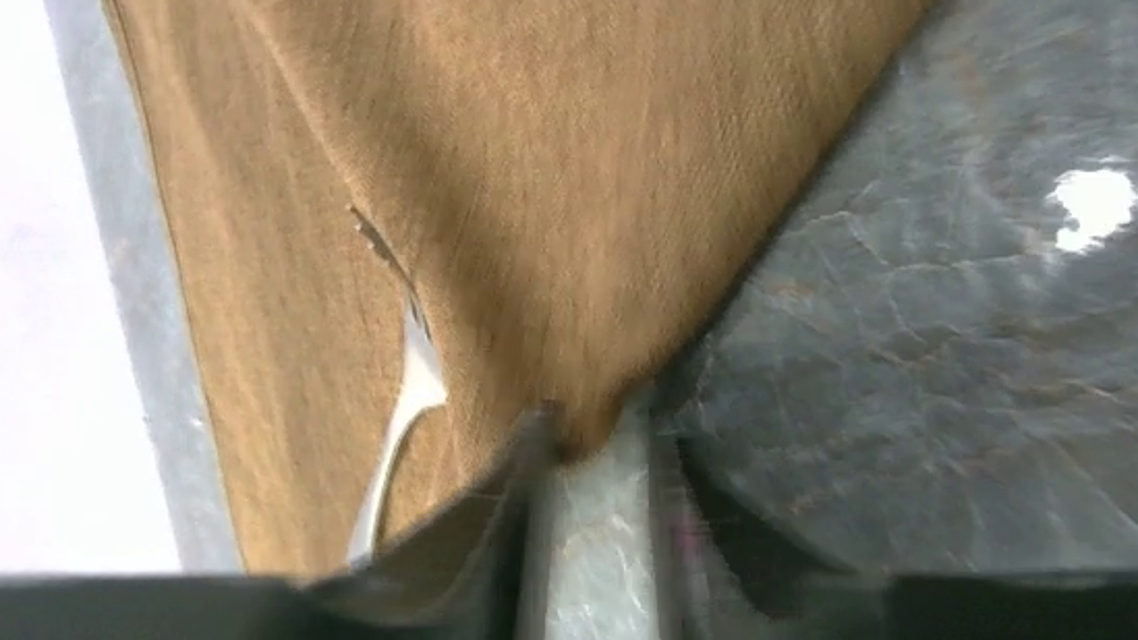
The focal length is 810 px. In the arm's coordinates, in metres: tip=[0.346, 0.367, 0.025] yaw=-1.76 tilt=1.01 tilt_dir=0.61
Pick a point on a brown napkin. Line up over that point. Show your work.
Brown napkin: pixel (571, 46)
Going straight down, the gripper lands at: (631, 420)
Error right in the picture ~ -0.011 m
Error up in the picture ~ 0.068 m
Picture right, in the arm's axes = (cos(yaw), sin(yaw)) = (cos(-1.76), sin(-1.76)) = (-0.188, -0.982)
Picture up, in the arm's axes = (-sin(yaw), cos(yaw)) = (0.982, -0.188)
Move = error right * picture right + error up * picture up = -0.011 * (-0.188, -0.982) + 0.068 * (0.982, -0.188) = (0.069, -0.002) m
Goal = tip + move = (0.346, 0.367) + (0.069, -0.002) = (0.415, 0.365) m
Length of the move = sqrt(0.069**2 + (-0.002)**2) = 0.069 m
Lined up before moving (within 0.02 m)? 0.069 >= 0.02, so no
